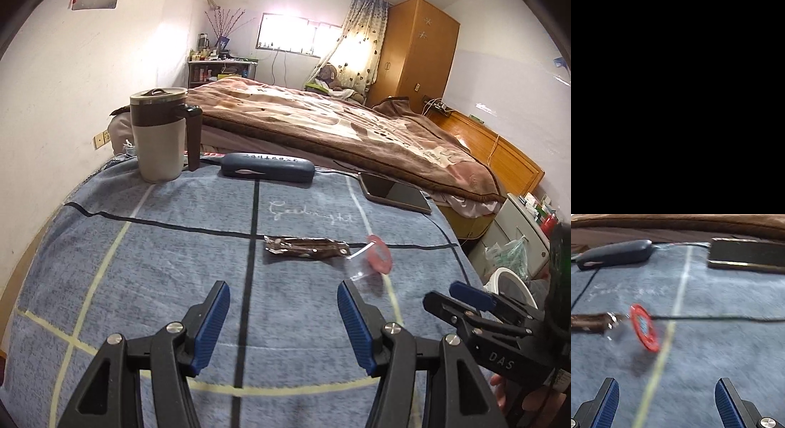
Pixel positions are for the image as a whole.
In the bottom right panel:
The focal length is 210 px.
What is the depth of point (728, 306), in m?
0.217
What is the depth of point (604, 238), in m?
0.631
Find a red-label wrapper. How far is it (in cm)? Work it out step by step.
Pixel: (644, 332)
Edges: (634, 303), (654, 352)
Size in pixels = sqrt((654 - 634)**2 + (352 - 303)**2) = 53 px
Physical size ~ 4.8 cm
Distance from the camera = focal length * physical size / size in pixels = 210 * 4.8 / 53 = 19.0 cm
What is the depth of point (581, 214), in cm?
77.1
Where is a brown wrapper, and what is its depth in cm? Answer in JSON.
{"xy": [589, 322], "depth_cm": 23.4}
